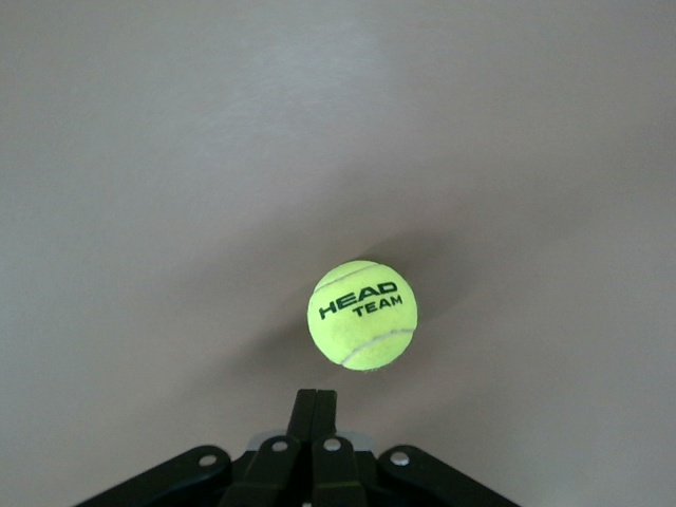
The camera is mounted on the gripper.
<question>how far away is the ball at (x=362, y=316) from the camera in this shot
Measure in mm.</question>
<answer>223mm</answer>
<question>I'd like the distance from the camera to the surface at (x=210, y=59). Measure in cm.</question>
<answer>23.7cm</answer>
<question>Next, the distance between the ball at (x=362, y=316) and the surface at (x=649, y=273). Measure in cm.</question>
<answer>21.8cm</answer>
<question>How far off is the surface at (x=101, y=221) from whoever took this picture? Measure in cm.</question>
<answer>25.3cm</answer>
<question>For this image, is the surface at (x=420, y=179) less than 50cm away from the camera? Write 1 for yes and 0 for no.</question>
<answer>1</answer>
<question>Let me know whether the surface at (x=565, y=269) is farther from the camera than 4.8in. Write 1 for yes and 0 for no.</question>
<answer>1</answer>
